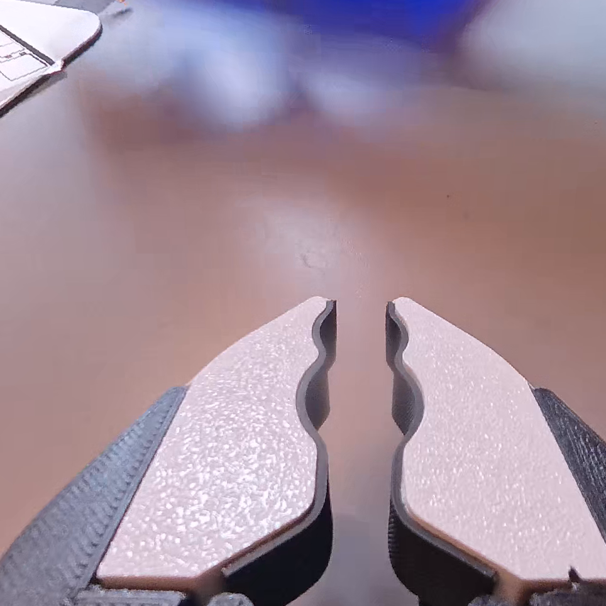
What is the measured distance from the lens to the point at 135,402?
19.3 centimetres

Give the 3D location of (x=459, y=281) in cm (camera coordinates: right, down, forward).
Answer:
(6.4, -0.8, 19.7)

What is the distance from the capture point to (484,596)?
0.06 m

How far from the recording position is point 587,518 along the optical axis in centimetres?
6.5

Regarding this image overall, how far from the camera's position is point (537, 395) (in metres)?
0.09

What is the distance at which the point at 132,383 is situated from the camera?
198 mm

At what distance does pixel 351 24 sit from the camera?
0.33 meters

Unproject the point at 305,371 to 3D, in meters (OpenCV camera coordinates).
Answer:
(0.001, 0.014, 0.099)

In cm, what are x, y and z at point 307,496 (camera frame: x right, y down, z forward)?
(0.1, 2.9, 7.2)

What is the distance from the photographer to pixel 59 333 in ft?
0.73

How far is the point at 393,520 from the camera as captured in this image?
7.0cm

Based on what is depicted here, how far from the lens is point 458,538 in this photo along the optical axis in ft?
0.21
